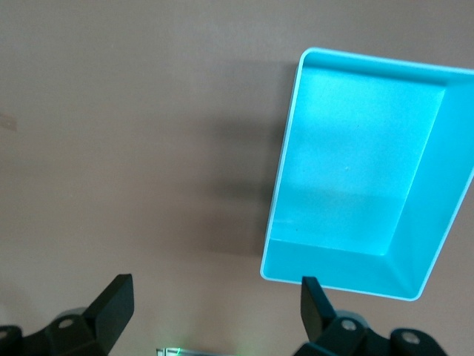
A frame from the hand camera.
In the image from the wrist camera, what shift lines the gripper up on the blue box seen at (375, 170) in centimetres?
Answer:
23.8 centimetres to the right, then 3.8 centimetres up.
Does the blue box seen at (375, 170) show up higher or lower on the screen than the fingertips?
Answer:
Higher.
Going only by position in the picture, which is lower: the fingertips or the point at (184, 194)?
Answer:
The fingertips.
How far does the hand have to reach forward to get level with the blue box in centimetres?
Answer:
30.8 centimetres.
